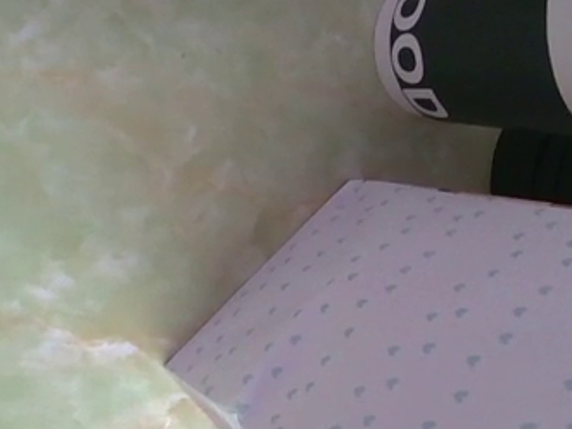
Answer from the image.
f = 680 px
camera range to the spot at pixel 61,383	23.3 centimetres
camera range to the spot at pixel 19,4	21.3 centimetres
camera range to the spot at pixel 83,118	22.8 centimetres
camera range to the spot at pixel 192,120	25.0 centimetres
